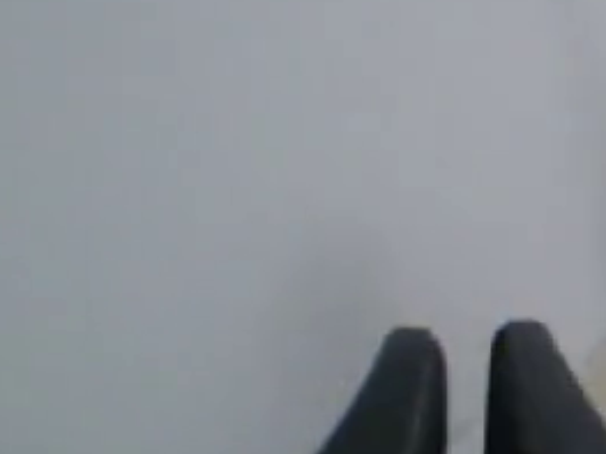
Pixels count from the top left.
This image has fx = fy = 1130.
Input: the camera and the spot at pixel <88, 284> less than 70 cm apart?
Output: Yep.
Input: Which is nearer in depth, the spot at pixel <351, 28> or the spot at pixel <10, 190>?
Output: The spot at pixel <10, 190>.
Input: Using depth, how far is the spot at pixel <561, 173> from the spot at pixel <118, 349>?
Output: 27.7 cm.
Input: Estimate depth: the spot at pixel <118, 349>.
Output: 48.1 cm.
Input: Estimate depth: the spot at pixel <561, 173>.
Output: 63.4 cm.
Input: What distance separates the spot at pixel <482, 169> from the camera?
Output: 59.8 cm.
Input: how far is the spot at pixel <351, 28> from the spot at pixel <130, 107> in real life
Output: 12.2 cm.
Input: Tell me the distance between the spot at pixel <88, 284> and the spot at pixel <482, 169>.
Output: 22.3 cm.
